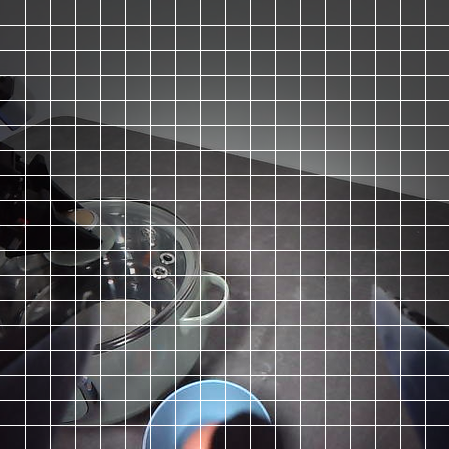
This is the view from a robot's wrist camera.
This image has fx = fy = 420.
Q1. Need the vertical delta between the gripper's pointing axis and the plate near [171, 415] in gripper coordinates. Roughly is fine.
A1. Down: 10 inches.

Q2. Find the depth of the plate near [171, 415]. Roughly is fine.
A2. 16 inches.

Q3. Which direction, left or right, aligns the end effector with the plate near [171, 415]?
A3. Left.

